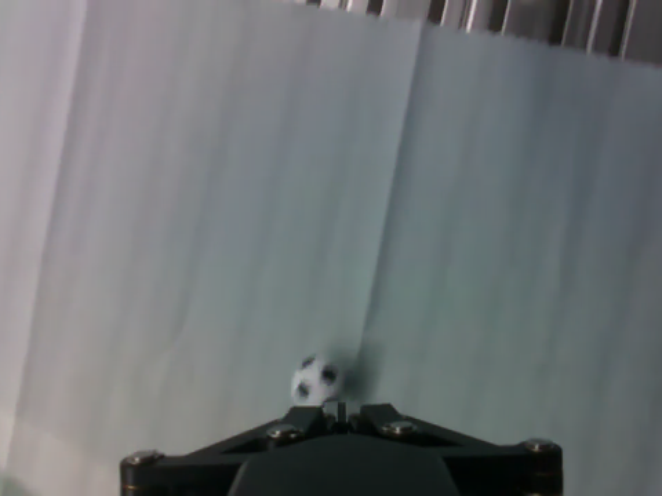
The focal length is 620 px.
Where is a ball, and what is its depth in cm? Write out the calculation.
Position in the image: (316, 385)
Endpoints: (293, 380), (344, 380)
Span in pixels = 344 - 293 = 51 px
Actual span ≈ 3.2 cm
Depth = focal length × actual span / span in pixels = 620 × 3.2 / 51 = 38.9 cm
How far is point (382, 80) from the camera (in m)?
0.40
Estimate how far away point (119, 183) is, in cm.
40.8
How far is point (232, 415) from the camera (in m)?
0.41
